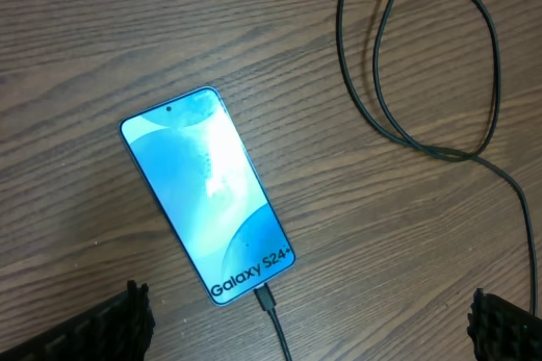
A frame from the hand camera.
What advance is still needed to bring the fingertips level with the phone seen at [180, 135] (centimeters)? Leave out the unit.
16.9

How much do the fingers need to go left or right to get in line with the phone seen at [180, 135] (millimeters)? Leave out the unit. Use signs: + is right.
-98

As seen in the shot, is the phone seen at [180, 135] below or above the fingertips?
above

